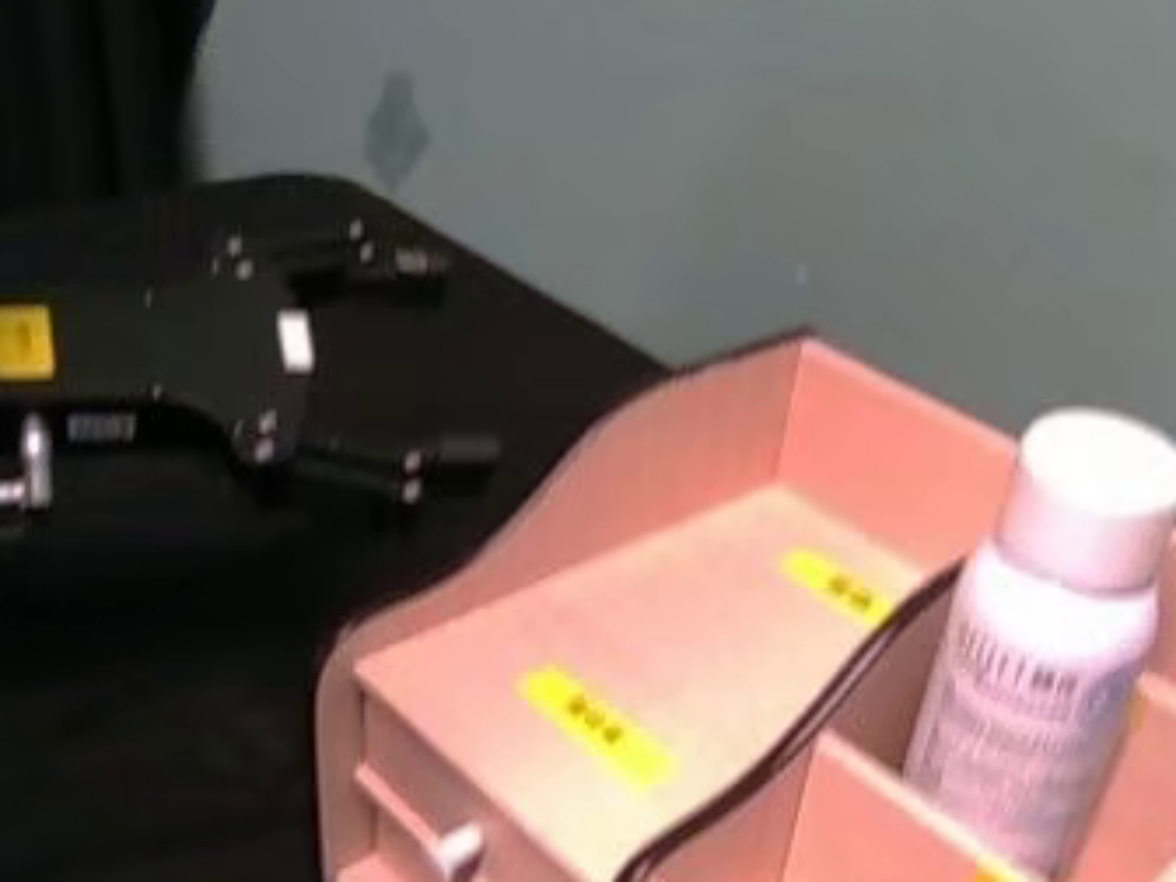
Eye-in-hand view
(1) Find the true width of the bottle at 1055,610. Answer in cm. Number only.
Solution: 4.2
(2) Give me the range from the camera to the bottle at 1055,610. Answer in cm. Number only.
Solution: 29.3
